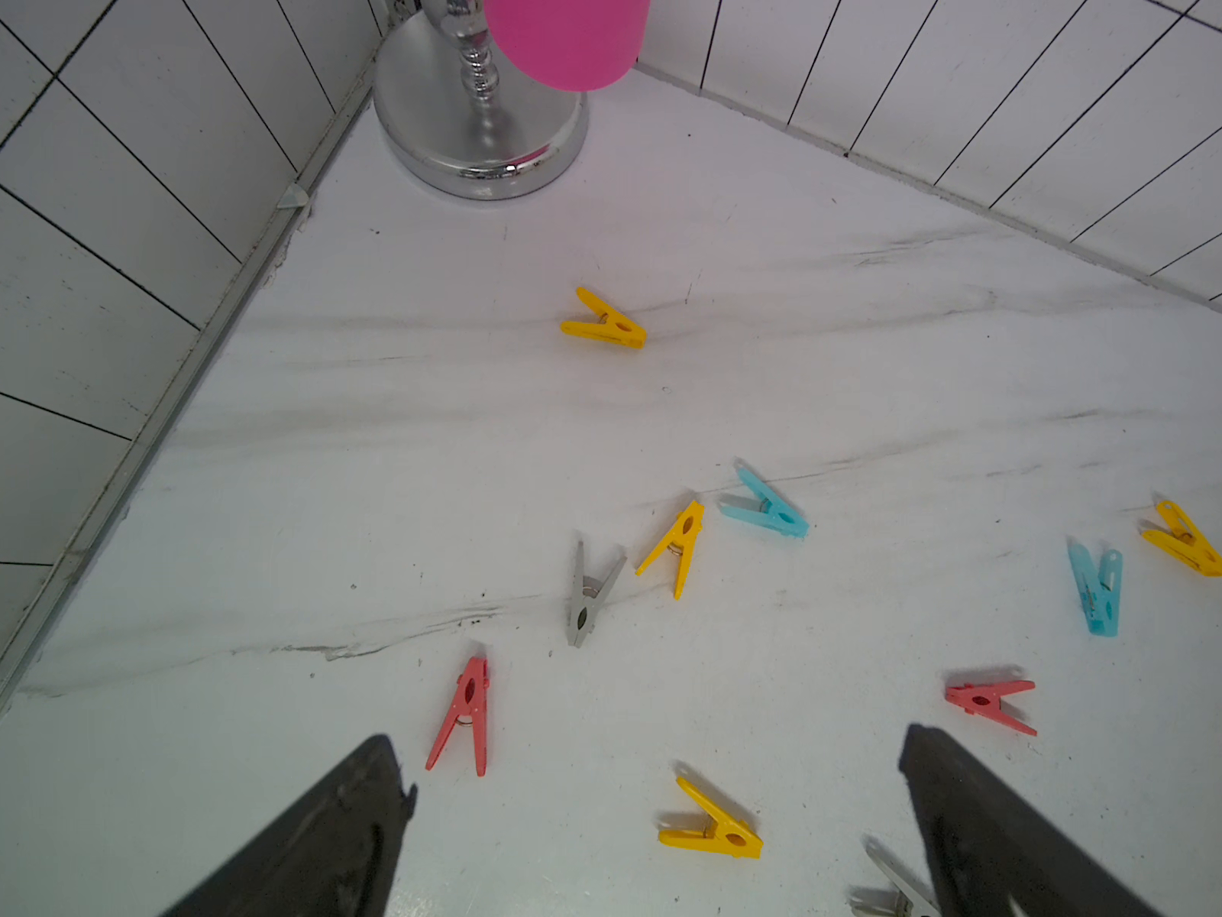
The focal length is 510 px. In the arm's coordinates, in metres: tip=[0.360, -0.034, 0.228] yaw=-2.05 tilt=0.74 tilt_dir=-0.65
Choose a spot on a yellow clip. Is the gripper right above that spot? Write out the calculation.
Yellow clip: pixel (612, 329)
Spot straight below the gripper: (579, 652)
Offset right in the image ≈ 0.017 m
Offset up in the image ≈ 0.190 m
Image right, in the arm's axes = (cos(yaw), sin(yaw)) = (cos(-2.05), sin(-2.05)) = (-0.461, -0.887)
Image up, in the arm's axes = (-sin(yaw), cos(yaw)) = (0.887, -0.461)
Move = offset right · image right + offset up · image up = 0.017 · (-0.461, -0.887) + 0.190 · (0.887, -0.461) = (0.161, -0.103) m
Goal = tip + move = (0.360, -0.034) + (0.161, -0.103) = (0.521, -0.137) m
Distance to move = √(0.161² + (-0.103)²) = 0.191 m
Lined up (within 0.02 m)? 0.191 ≥ 0.02, so no
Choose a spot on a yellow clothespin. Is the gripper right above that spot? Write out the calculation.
Yellow clothespin: pixel (730, 838)
Spot straight below the gripper: (579, 652)
Offset right in the image ≈ 0.085 m
Offset up in the image ≈ -0.092 m
Image right, in the arm's axes = (cos(yaw), sin(yaw)) = (cos(-2.05), sin(-2.05)) = (-0.461, -0.887)
Image up, in the arm's axes = (-sin(yaw), cos(yaw)) = (0.887, -0.461)
Move = offset right · image right + offset up · image up = 0.085 · (-0.461, -0.887) + (-0.092) · (0.887, -0.461) = (-0.121, -0.033) m
Goal = tip + move = (0.360, -0.034) + (-0.121, -0.033) = (0.239, -0.067) m
Distance to move = √((-0.121)² + (-0.033)²) = 0.125 m
Lined up (within 0.02 m)? 0.125 ≥ 0.02, so no
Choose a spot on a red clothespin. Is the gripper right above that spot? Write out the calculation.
Red clothespin: pixel (470, 701)
Spot straight below the gripper: (579, 652)
Offset right in the image ≈ -0.058 m
Offset up in the image ≈ -0.022 m
Image right, in the arm's axes = (cos(yaw), sin(yaw)) = (cos(-2.05), sin(-2.05)) = (-0.461, -0.887)
Image up, in the arm's axes = (-sin(yaw), cos(yaw)) = (0.887, -0.461)
Move = offset right · image right + offset up · image up = -0.058 · (-0.461, -0.887) + (-0.022) · (0.887, -0.461) = (0.007, 0.062) m
Goal = tip + move = (0.360, -0.034) + (0.007, 0.062) = (0.367, 0.028) m
Distance to move = √(0.007² + 0.062²) = 0.062 m
Lined up (within 0.02 m)? 0.062 ≥ 0.02, so no
